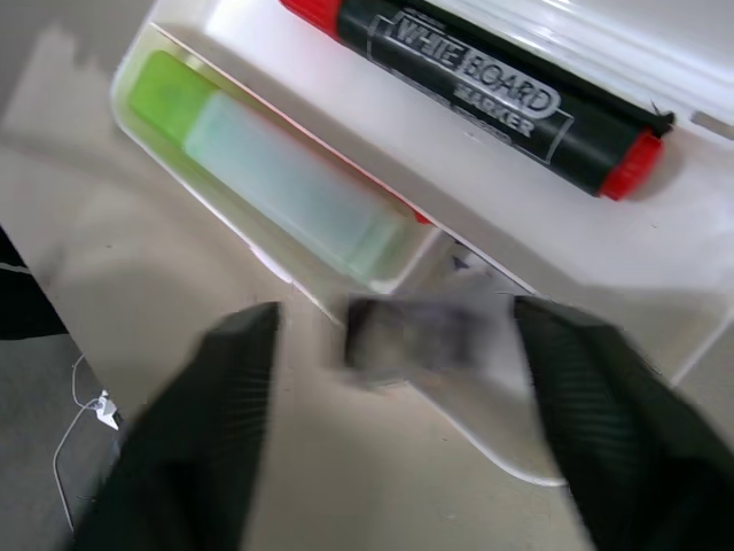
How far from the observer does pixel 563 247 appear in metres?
0.13

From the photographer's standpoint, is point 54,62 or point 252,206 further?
point 54,62

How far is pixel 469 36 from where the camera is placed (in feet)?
0.40

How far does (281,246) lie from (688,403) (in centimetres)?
11.4

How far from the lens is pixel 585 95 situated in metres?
0.11

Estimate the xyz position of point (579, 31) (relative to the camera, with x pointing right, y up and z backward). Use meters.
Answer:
(0.061, 0.068, -0.127)

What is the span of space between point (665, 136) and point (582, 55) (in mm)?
32

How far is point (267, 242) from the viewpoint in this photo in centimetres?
14.9

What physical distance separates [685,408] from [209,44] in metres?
0.20

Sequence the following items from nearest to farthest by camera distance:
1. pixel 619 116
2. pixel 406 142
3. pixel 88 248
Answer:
pixel 619 116
pixel 406 142
pixel 88 248

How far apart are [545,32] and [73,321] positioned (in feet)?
0.77

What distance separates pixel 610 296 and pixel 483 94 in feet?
0.21

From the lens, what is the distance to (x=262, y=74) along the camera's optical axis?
177mm

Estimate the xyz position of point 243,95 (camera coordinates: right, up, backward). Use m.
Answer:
(-0.043, 0.065, -0.166)

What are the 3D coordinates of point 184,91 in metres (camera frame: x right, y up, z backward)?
(-0.067, 0.068, -0.168)

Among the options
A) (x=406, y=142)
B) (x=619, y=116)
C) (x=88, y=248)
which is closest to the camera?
(x=619, y=116)

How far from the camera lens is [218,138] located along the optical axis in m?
0.16

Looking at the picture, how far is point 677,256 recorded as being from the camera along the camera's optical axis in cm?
11.9

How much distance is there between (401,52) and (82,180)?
186 millimetres

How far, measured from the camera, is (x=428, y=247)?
0.13 metres

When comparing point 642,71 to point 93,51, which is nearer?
point 642,71

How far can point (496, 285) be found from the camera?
5.22 inches

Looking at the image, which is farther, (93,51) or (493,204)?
(93,51)
